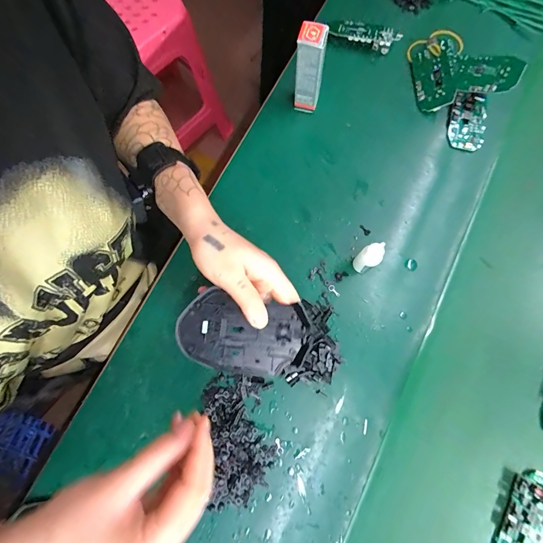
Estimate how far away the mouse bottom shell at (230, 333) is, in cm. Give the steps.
Edges: (176, 321), (301, 347)
Actual size ≈ 11.7 cm
Size in pixels = √((301 - 176)² + (347 - 321)²) = 128 px
Focal length ≈ 310 px
Distance from the camera = focal length × actual size / size in pixels = 310 × 11.7 / 128 = 28.3 cm
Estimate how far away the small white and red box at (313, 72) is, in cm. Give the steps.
Edges: (314, 21), (301, 110)
Actual size ≈ 10.6 cm
Size in pixels = √((314 - 301)² + (110 - 21)²) = 90 px
Distance from the camera = focal length × actual size / size in pixels = 310 × 10.6 / 90 = 36.5 cm
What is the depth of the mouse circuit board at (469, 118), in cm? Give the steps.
Edges: (470, 92), (464, 151)
Actual size ≈ 7.6 cm
Size in pixels = √((470 - 464)² + (151 - 92)²) = 59 px
Distance from the camera = focal length × actual size / size in pixels = 310 × 7.6 / 59 = 39.9 cm
